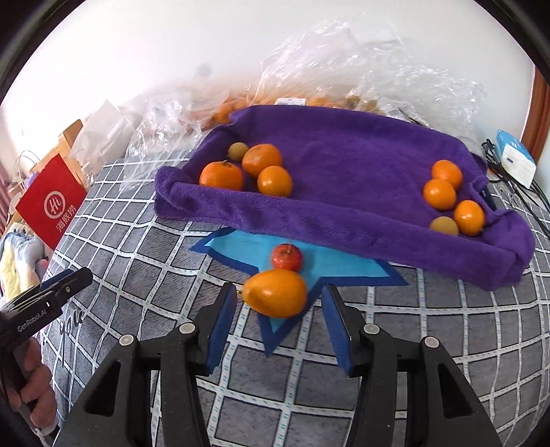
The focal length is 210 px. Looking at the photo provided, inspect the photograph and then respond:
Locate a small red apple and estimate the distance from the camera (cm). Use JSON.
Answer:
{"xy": [287, 257], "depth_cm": 14.2}

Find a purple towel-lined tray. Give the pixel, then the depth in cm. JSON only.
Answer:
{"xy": [344, 165], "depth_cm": 21.9}

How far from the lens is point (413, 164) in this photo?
215 mm

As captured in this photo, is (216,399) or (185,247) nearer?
(216,399)

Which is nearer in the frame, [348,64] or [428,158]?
[428,158]

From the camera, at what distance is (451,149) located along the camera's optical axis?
20.5 cm

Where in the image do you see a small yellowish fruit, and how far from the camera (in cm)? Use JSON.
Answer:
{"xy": [238, 150], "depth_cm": 23.2}

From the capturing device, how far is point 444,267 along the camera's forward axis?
127mm

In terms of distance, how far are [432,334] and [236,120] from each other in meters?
0.301

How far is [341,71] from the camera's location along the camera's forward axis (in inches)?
11.18

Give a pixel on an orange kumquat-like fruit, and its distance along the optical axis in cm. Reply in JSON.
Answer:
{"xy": [275, 292], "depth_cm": 12.1}

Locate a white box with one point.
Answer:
(516, 161)

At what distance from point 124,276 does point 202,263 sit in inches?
3.42

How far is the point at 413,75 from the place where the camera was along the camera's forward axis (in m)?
0.228

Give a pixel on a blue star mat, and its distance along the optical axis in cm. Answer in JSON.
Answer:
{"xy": [344, 269], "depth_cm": 15.1}

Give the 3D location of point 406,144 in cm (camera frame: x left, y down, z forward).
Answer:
(-17.6, -12.4, 23.6)

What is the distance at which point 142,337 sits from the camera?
12.5cm

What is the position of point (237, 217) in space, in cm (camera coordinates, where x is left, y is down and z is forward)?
(3.4, -1.3, 17.3)

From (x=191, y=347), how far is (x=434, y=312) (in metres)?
0.155

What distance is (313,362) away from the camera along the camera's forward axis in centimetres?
11.1

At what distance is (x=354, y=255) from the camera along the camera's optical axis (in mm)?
155

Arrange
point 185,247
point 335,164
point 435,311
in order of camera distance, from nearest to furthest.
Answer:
1. point 435,311
2. point 185,247
3. point 335,164

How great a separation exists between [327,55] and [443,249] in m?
0.361
